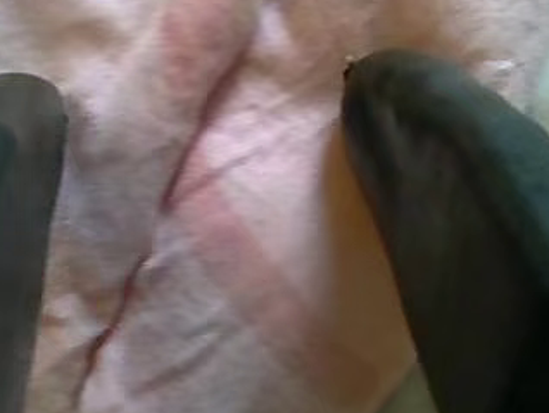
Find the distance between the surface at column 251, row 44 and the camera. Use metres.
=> Looks like 0.101 metres.
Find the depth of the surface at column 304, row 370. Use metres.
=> Maybe 0.098 metres.
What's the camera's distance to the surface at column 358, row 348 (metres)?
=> Its depth is about 0.100 metres.
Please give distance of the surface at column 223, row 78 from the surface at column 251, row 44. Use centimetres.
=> They're about 0.6 centimetres apart.
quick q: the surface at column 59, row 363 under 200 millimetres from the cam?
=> yes
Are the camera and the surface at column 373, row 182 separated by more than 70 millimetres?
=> yes
